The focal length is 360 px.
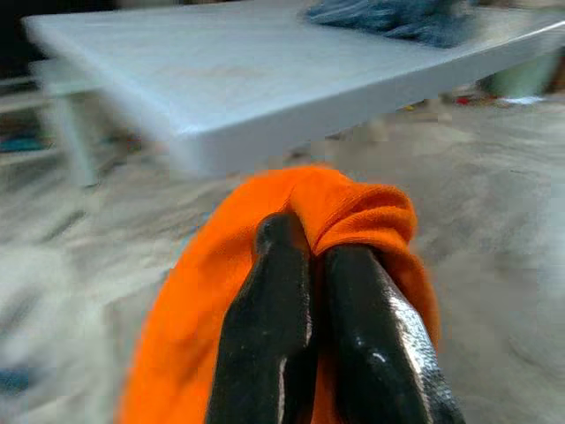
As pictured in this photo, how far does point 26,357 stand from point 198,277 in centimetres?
110.5

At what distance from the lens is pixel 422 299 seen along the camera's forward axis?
7.8 cm

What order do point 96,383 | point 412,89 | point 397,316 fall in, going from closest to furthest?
point 397,316
point 412,89
point 96,383

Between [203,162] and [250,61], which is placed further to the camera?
[250,61]

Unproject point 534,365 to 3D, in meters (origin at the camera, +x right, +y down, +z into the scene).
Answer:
(0.637, 0.393, 0.929)

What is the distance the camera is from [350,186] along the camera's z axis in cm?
8.0

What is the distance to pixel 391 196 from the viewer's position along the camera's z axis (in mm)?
79

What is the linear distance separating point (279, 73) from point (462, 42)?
0.963 ft

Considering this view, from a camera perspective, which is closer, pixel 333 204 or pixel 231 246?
pixel 333 204

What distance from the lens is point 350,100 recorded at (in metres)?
0.368

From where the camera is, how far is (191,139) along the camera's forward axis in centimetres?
29.3

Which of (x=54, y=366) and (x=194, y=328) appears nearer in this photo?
(x=194, y=328)

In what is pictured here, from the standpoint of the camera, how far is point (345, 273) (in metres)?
0.066

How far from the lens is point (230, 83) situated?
383 millimetres

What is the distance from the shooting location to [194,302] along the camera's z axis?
113 millimetres

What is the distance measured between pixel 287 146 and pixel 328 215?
262 millimetres

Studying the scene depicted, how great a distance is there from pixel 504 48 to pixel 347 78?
30.2cm

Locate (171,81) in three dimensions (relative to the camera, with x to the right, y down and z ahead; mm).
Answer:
(-124, -141, 388)

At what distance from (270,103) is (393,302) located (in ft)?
0.958

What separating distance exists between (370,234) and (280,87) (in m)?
0.332

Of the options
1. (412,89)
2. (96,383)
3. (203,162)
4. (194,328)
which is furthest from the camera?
(96,383)

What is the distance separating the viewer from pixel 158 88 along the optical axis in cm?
36.5

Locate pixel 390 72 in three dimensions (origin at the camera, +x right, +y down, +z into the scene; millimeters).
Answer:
(121, -161, 416)
